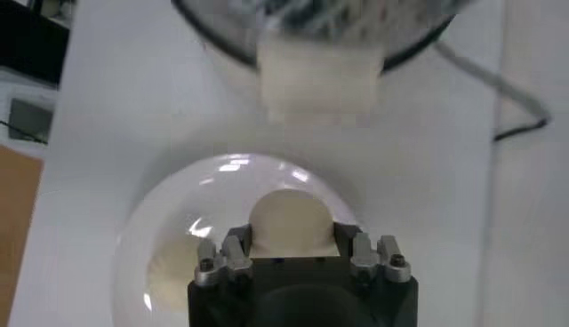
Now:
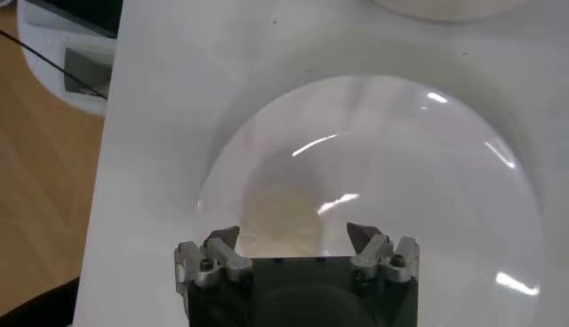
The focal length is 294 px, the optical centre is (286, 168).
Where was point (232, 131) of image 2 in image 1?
[146, 194]
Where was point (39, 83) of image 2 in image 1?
out of view
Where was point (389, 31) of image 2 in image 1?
[266, 117]
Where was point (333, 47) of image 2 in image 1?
[225, 129]
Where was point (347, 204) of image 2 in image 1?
hidden
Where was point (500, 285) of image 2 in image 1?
hidden
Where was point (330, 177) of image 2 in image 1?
[222, 228]
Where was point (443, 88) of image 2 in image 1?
[306, 159]
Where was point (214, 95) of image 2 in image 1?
[132, 166]
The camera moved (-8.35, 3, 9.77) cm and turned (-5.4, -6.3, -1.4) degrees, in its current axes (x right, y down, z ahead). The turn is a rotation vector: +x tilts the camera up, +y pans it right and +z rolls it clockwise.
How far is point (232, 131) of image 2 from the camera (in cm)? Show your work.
Match in image 1: (146, 194)
Lens distortion: small
Corrected for the turn = (146, 194) rotated by (5.4, 6.3, 1.4) degrees = (184, 163)
Parallax in x = 184 - 232 = -48 px
Pixels from centre = 184 - 286 = -102 px
Depth = (focal length * move right - pixels from centre * move ahead) / parallax = (294 * (-8.35) - (-102) * 9.77) / (-48) = (-2454.9 - (-996.54)) / (-48) = -1458.36 / (-48) = 30.4 cm
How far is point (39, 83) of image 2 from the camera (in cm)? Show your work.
Match in image 1: out of view, so can't triangulate
Depth by eye ≈ 106.0 cm
